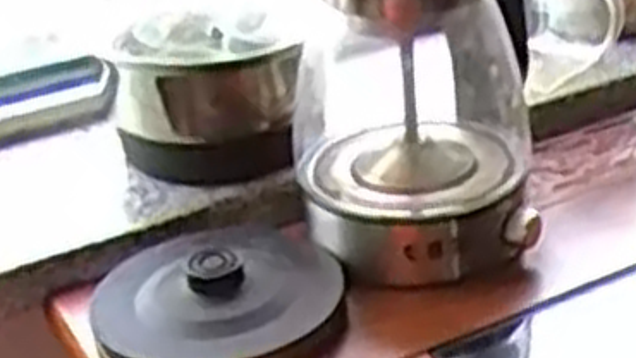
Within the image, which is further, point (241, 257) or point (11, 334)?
point (11, 334)

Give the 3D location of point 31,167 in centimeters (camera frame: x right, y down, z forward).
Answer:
(-18.0, -0.6, 84.3)

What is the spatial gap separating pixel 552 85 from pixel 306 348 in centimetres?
30.0

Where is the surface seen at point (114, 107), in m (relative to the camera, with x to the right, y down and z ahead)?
(-0.125, -0.044, 0.818)

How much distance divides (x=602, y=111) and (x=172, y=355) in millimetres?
367

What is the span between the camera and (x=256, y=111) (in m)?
0.79

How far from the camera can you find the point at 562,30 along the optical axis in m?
0.91

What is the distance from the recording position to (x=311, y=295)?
2.254 ft

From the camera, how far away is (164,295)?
684 mm

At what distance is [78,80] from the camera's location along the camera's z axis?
0.88m

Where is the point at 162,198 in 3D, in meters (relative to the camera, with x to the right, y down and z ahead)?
(-0.091, 0.012, 0.776)

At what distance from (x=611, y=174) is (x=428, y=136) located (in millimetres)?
139

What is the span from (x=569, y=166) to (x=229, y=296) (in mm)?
259

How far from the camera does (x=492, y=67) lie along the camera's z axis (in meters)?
0.68

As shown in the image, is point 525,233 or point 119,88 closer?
point 525,233

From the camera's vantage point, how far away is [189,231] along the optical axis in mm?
760

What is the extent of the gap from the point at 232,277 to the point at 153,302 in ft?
0.14

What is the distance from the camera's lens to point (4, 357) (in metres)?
0.79

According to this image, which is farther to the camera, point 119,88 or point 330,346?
point 119,88

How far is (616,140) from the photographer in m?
0.84

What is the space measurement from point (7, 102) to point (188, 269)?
0.769 feet
